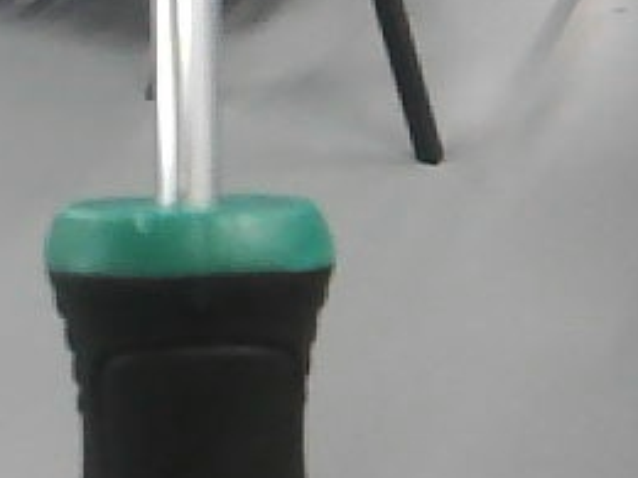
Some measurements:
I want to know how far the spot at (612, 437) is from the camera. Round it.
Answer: 5 ft
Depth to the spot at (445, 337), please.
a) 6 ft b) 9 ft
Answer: a)
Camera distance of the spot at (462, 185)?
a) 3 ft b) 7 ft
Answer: b)
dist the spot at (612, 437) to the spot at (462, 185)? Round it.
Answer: 2 ft
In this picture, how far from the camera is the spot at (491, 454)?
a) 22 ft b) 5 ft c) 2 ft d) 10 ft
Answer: b)
